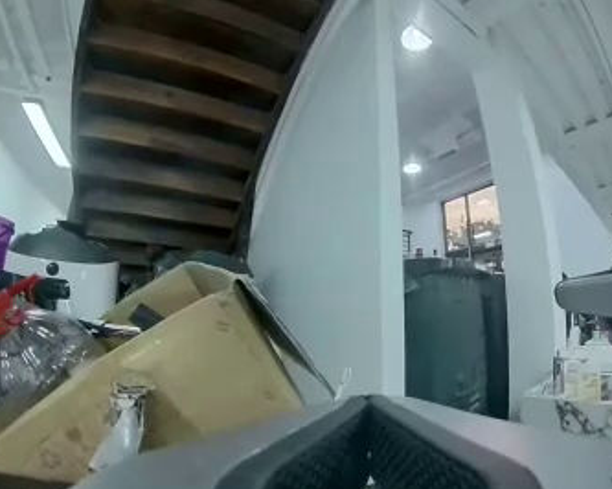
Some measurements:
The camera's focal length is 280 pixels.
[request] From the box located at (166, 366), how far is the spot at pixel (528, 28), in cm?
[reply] 240.5
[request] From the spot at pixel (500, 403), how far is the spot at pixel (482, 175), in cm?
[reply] 528.0
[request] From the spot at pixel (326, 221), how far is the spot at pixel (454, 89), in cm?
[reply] 424.5
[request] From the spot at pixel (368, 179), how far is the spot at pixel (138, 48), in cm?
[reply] 147.6
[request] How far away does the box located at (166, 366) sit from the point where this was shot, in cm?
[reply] 33.1
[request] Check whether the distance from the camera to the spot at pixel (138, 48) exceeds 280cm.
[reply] no
